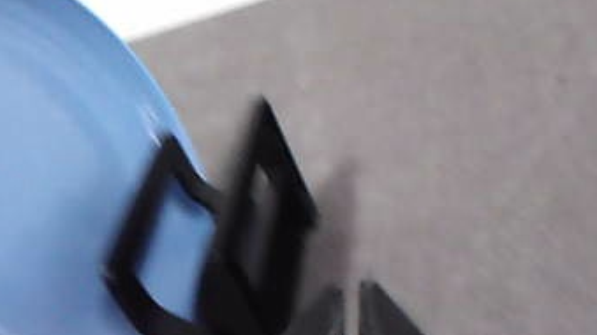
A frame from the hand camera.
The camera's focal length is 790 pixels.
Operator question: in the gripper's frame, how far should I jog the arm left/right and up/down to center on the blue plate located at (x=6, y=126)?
left by 154 millimetres and down by 61 millimetres
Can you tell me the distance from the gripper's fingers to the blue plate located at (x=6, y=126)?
about 283 millimetres
